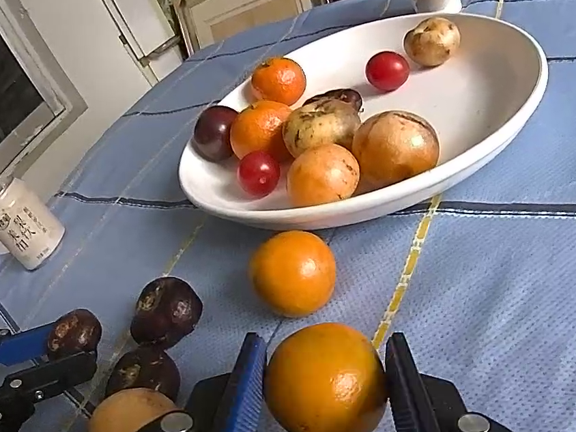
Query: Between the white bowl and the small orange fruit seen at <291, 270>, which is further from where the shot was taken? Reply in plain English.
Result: The white bowl.
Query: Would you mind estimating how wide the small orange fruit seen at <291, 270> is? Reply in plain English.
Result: 3.7 centimeters, roughly.
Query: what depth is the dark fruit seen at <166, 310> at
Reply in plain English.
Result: 20.4 centimeters.
